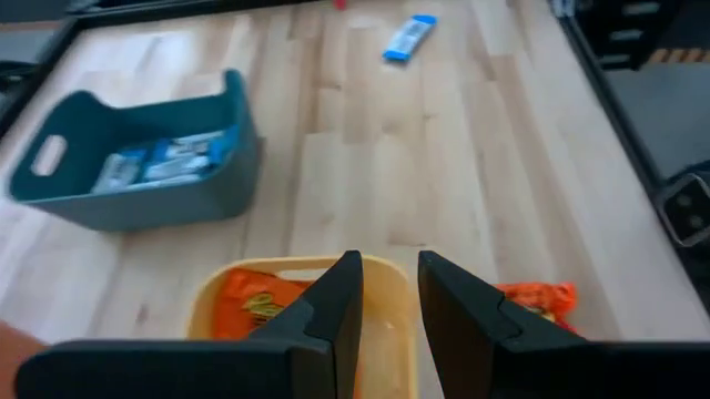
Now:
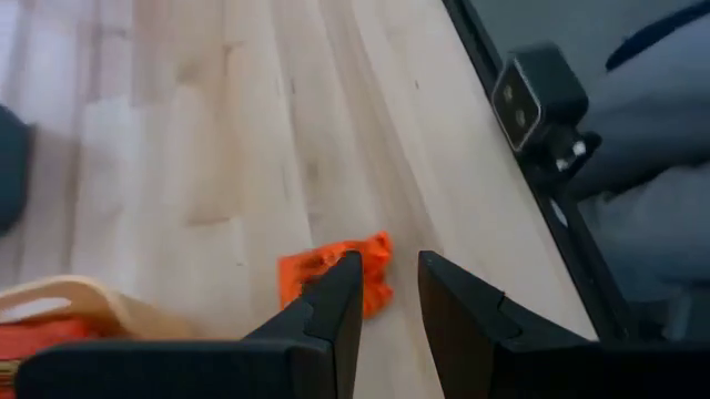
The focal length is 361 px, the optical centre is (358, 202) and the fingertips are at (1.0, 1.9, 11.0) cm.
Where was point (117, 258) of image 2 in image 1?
[328, 255]
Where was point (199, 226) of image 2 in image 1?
[399, 245]
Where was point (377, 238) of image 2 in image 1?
[565, 287]
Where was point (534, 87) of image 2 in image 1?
out of view
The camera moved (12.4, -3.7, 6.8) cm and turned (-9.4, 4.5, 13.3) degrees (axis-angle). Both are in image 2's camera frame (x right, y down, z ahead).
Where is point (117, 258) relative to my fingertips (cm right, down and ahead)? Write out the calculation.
Match in image 1: (328, 255)
Lens distortion: small
With the camera's turn undone = (328, 255) rotated by (9.4, -4.5, -13.3) degrees = (306, 205)
Shift in x = 306 - 117 = 189 px
Pixels from centre = 306 - 358 = -52 px
Depth = (focal length · move right - pixels from centre · move ahead) / shift = (361 · 12.4 - (-52) · 6.8) / 189 = (4476.4 - (-353.6)) / 189 = 4830 / 189 = 25.6 cm
Right of the camera ≈ -17.3 cm
Down from the camera ≈ 4.0 cm
Offset = (right, down, depth) - fingertips = (-17.3, 4.0, 25.6) - (1.0, 1.9, 11.0) = (-18.3, 2.1, 14.6) cm
If I closed now, would that point be between the fingertips? no
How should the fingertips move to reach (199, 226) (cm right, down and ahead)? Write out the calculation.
Match in image 1: (399, 245)
Lens distortion: small
With the camera's turn undone = (399, 245) rotated by (9.4, -4.5, -13.3) degrees = (372, 179)
Shift in x = 372 - 199 = 173 px
Pixels from centre = 372 - 358 = 14 px
Depth = (focal length · move right - pixels from centre · move ahead) / shift = (361 · 12.4 - 14 · 6.8) / 173 = (4476.4 - 95.2) / 173 = 4381.2 / 173 = 25.3 cm
Right of the camera = (x - centre x) · depth / focal length = (199 - 358) · 25.3 / 361 = -11.1 cm
Down from the camera = (y - centre y) · depth / focal length = (226 - 202) · 25.3 / 361 = 1.7 cm
Offset = (right, down, depth) - fingertips = (-11.1, 1.7, 25.3) - (1.0, 1.9, 11.0) = (-12.1, -0.2, 14.3) cm
If I closed now, would that point be between the fingertips? no
